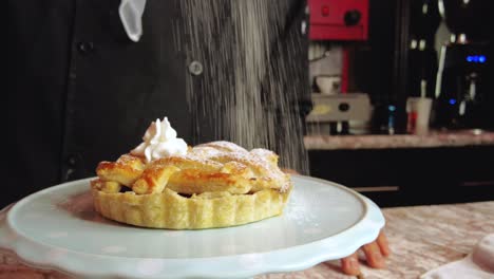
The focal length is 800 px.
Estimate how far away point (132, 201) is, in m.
0.59
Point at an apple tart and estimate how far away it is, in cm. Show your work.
Position in the image: (192, 187)
Opposite edges: (93, 193), (289, 183)
Apparent span = sqrt((289 - 93)^2 + (193 - 183)^2) = 196 px
Physical span: about 14.8 cm
Depth = focal length * physical span / apparent span = 800 * 14.8 / 196 = 60.4 cm
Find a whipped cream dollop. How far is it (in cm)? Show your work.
Position in the image: (160, 142)
Opposite edges: (131, 151), (182, 138)
Apparent span = sqrt((182 - 131)^2 + (151 - 138)^2) = 53 px
Physical span: about 4.4 cm
Depth = focal length * physical span / apparent span = 800 * 4.4 / 53 = 66.4 cm
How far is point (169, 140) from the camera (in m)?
0.67
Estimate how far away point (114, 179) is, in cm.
62.5
